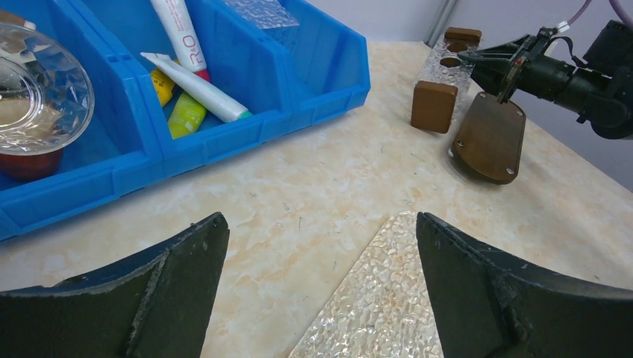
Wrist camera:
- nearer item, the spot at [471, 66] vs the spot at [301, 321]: The spot at [301, 321]
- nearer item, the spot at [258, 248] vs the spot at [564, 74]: The spot at [258, 248]
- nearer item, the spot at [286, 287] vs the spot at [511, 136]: The spot at [286, 287]
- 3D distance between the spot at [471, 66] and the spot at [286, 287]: 44.9 centimeters
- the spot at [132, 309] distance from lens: 7.5 centimeters
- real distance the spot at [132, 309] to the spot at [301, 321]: 21.2 centimeters
